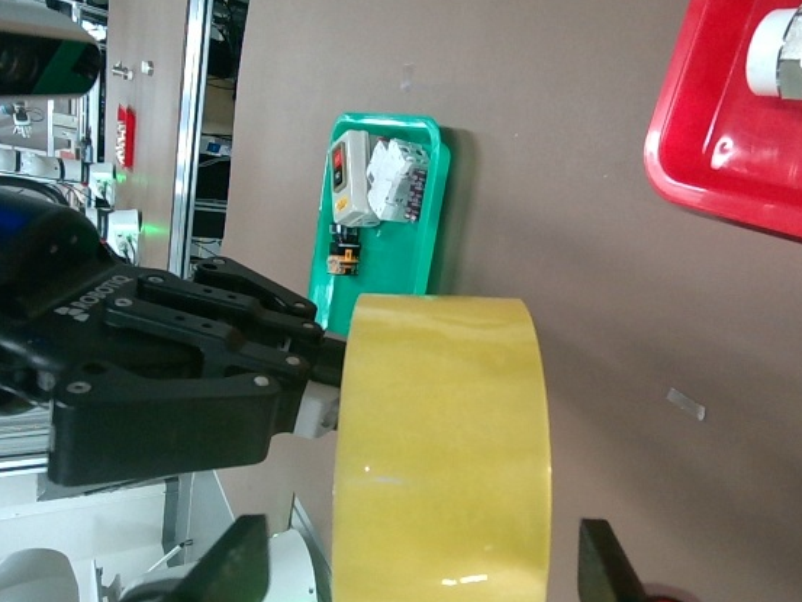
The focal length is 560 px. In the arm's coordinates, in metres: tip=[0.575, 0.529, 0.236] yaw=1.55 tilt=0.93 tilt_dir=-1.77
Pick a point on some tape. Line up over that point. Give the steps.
Tape: pixel (443, 457)
Where the gripper would land: (790, 439)
Error right in the image ≈ 0.030 m (as if seen from straight overhead; perspective puts the point's pixel left of the landing spot)
Error up in the image ≈ 0.029 m (as if seen from straight overhead; perspective puts the point's pixel below the landing spot)
Image right, in the arm's axes = (cos(yaw), sin(yaw)) = (cos(1.55), sin(1.55)) = (0.021, 1.000)
Image up, in the arm's axes = (-sin(yaw), cos(yaw)) = (-1.000, 0.021)
Move = error right * image right + error up * image up = 0.030 * (0.021, 1.000) + 0.029 * (-1.000, 0.021) = (-0.028, 0.031) m
Target = tip + move = (0.575, 0.529) + (-0.028, 0.031) = (0.547, 0.560) m
Length of the move = sqrt((-0.028)^2 + 0.031^2) = 0.042 m
Lined up before moving (within 0.02 m)? 0.042 >= 0.02, so no
